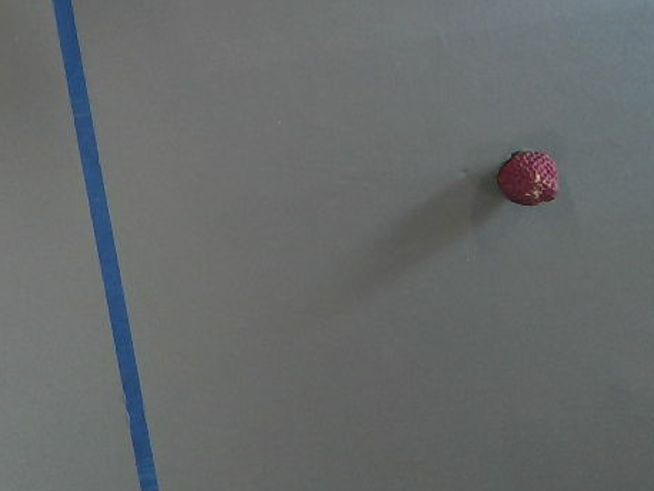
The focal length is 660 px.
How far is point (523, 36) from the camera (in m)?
0.375
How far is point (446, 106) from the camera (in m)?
0.375
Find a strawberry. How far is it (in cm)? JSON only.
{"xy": [527, 177], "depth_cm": 35.3}
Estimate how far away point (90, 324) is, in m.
0.368
